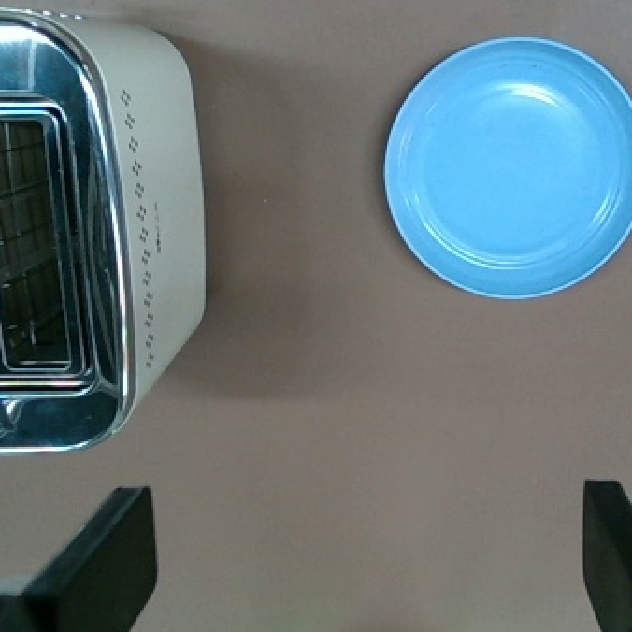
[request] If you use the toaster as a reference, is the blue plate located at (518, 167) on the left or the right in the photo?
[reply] right
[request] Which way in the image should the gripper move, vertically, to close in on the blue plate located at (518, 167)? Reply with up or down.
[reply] up
